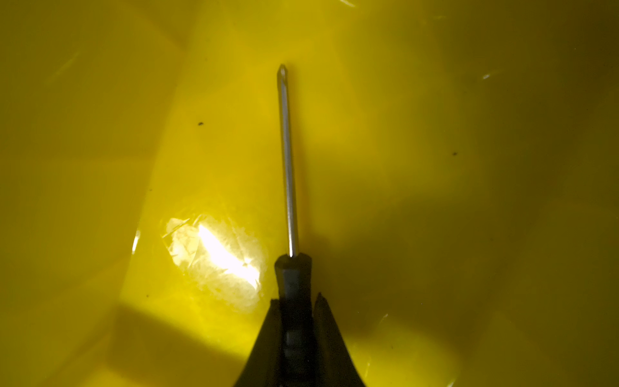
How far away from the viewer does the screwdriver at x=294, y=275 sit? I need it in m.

0.083 m.

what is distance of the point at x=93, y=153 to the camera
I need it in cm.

7.3 cm.

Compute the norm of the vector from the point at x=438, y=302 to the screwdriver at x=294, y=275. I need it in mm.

67 mm.

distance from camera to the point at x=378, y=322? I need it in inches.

3.9 in.

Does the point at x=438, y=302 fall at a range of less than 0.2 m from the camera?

Yes.

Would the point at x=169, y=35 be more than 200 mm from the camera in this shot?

No.

